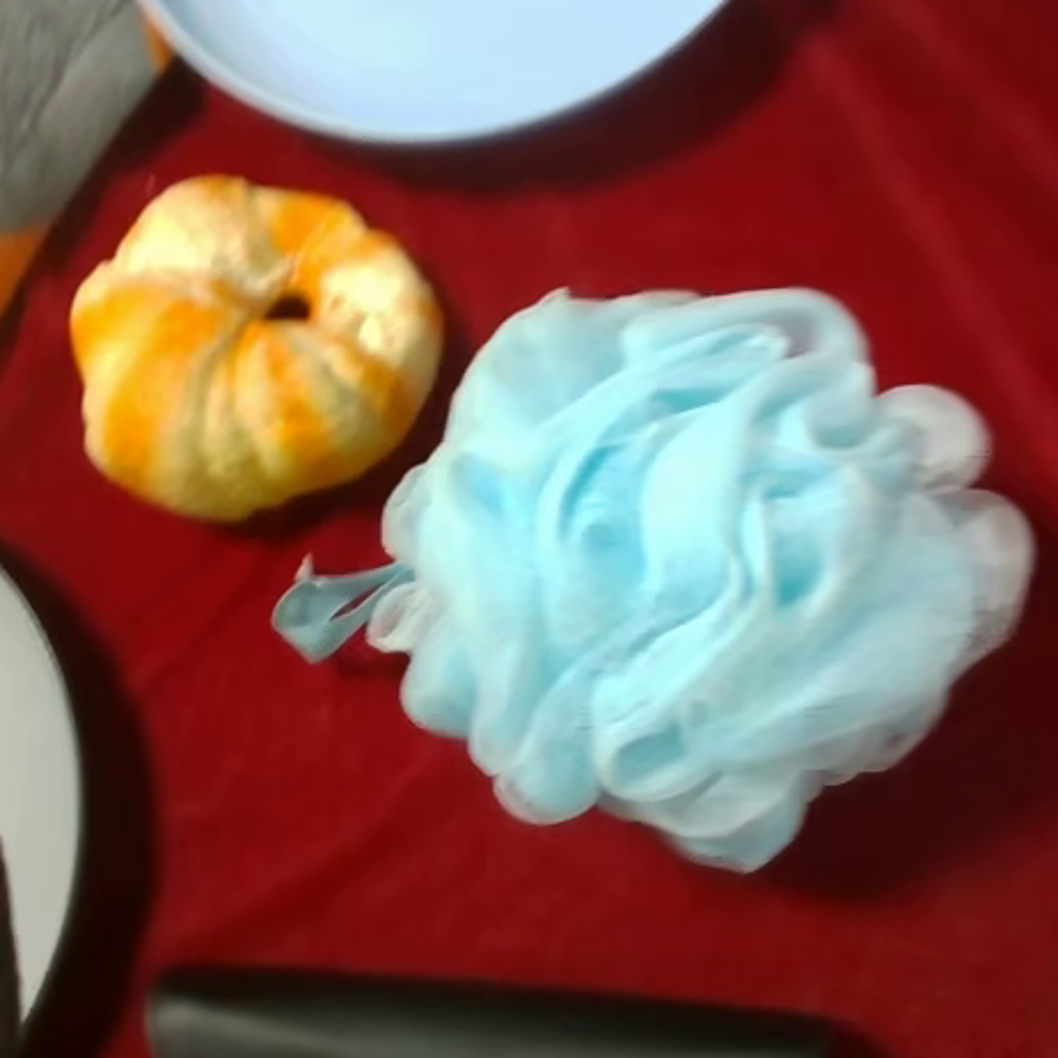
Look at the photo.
Input: Determine the physical width of the pumpkin-shaped bun @ 232,406. Use cm. Round it. Answer in JSON.
Output: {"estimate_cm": 11}
Input: Could you estimate how far the pumpkin-shaped bun @ 232,406 is from the camera? Use cm. Round it. Answer in JSON.
Output: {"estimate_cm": 39}
